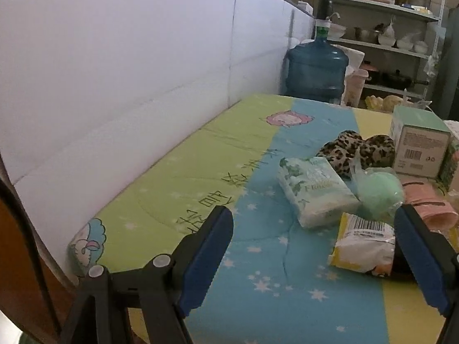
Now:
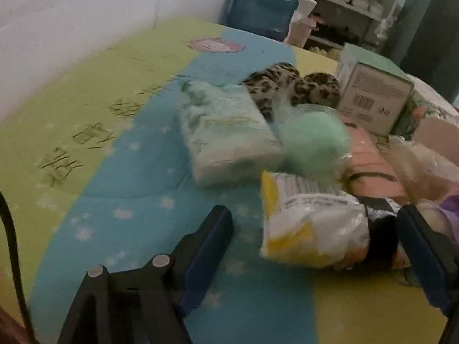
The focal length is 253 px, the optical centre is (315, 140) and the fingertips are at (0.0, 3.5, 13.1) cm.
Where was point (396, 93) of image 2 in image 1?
[437, 143]
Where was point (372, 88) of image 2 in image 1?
[418, 143]
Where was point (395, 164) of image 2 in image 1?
[438, 200]
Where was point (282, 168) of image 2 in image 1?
[355, 212]
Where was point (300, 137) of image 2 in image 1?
[368, 193]
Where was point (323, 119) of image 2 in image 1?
[382, 178]
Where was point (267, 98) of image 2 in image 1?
[341, 163]
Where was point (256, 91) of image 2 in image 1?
[332, 158]
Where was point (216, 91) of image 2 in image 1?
[306, 164]
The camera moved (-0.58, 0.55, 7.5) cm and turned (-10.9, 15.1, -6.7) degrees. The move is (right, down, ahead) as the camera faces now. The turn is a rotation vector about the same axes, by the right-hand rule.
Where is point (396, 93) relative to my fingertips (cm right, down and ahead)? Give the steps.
In image 1: (437, 143)
Lens distortion: too large to triangulate
Depth by eye ~ 23.3 cm
Right of the camera ~ 7.8 cm
Down from the camera ~ -4.6 cm
From the fingertips = (right, down, depth) - fingertips = (7.8, -4.6, 23.3) - (0.0, 3.5, 13.1) = (7.8, -8.1, 10.2) cm
Between the fingers? no
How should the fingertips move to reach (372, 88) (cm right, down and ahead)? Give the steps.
In image 1: (418, 143)
Lens distortion: too large to triangulate
Depth by eye ~ 23.1 cm
Right of the camera = (x - centre x) * depth / focal length = (372 - 315) * 23.1 / 253 = 5.2 cm
Down from the camera = (y - centre y) * depth / focal length = (88 - 140) * 23.1 / 253 = -4.7 cm
From the fingertips = (right, down, depth) - fingertips = (5.2, -4.7, 23.1) - (0.0, 3.5, 13.1) = (5.2, -8.2, 10.0) cm
Between the fingers? no
